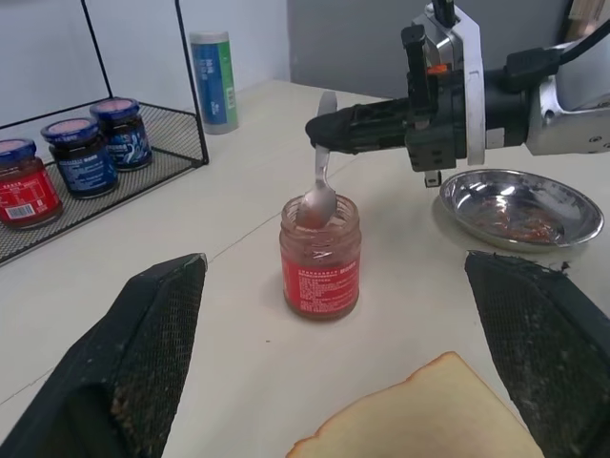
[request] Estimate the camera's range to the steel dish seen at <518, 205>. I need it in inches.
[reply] roughly 15.0 inches
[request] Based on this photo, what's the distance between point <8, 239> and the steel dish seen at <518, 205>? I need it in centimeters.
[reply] roughly 51.4 centimeters
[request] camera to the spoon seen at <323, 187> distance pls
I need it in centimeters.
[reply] roughly 25.8 centimeters
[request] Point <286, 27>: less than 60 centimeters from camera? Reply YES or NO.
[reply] NO
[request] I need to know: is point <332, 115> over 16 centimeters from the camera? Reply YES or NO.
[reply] YES
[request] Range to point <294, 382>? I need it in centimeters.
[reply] roughly 23.5 centimeters
